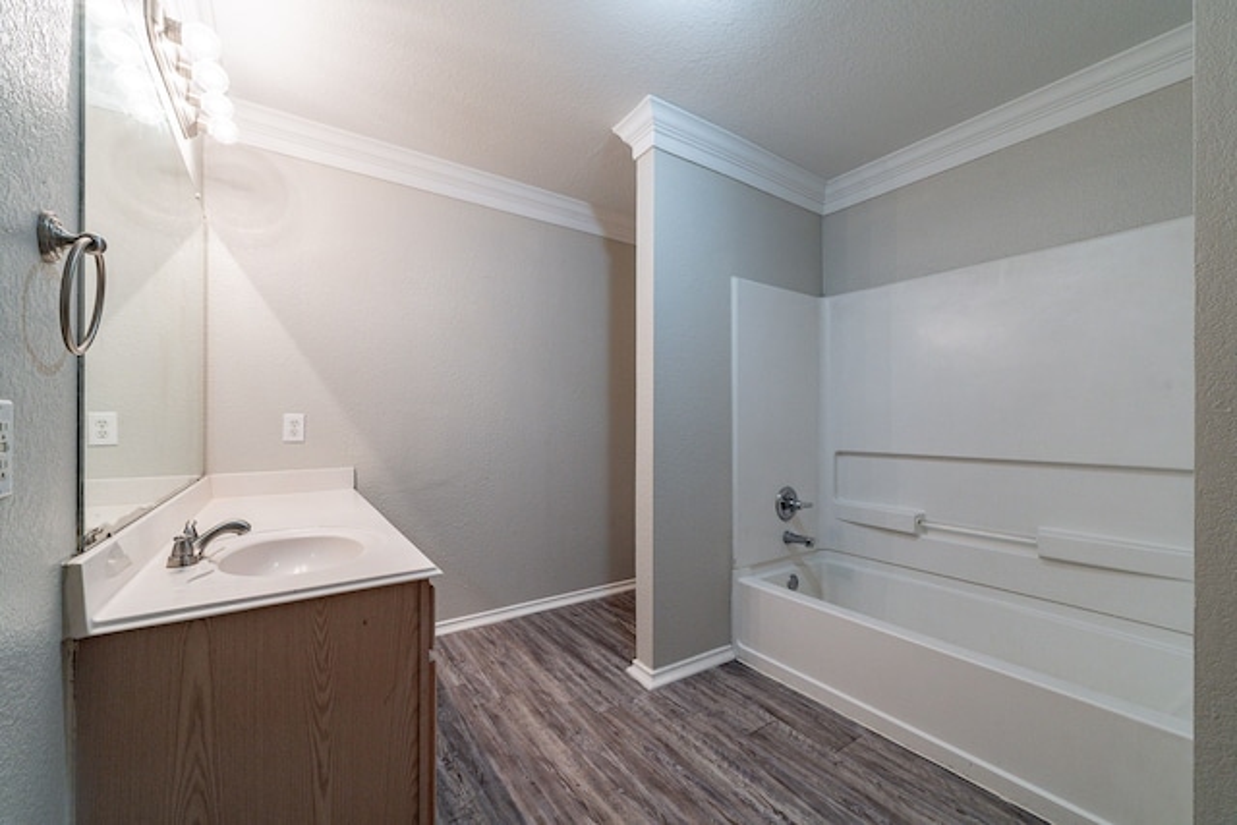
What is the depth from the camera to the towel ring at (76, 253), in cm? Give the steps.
Opposite edges: (46, 210), (84, 356)
Real size parallel to the image plane ~ 23.1 cm
Size in pixels = sqrt((84 - 46)**2 + (356 - 210)**2) = 151 px
Focal length ~ 460 px
Depth = focal length * real size / size in pixels = 460 * 23.1 / 151 = 70.4 cm
